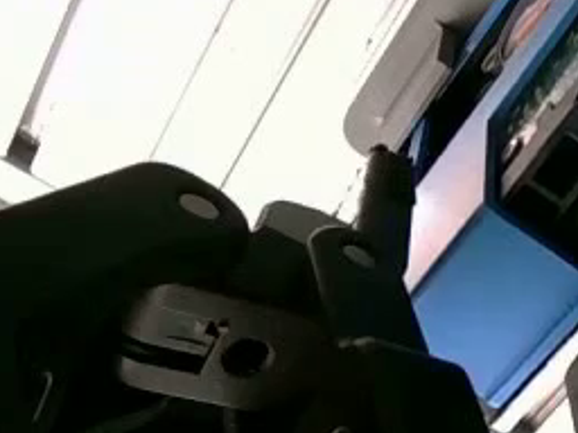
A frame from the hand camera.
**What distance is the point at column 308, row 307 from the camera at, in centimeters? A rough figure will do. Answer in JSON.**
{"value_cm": 11}

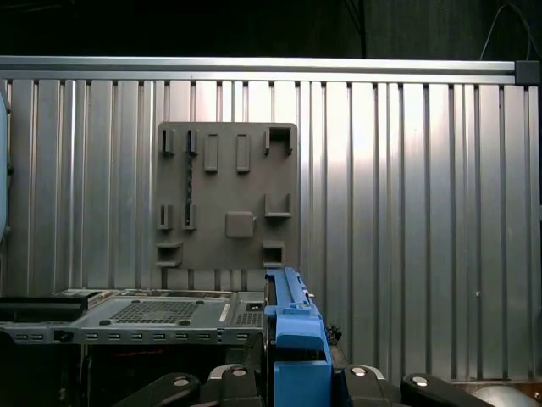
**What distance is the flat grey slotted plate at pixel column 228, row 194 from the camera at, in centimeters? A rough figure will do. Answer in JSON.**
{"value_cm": 49}

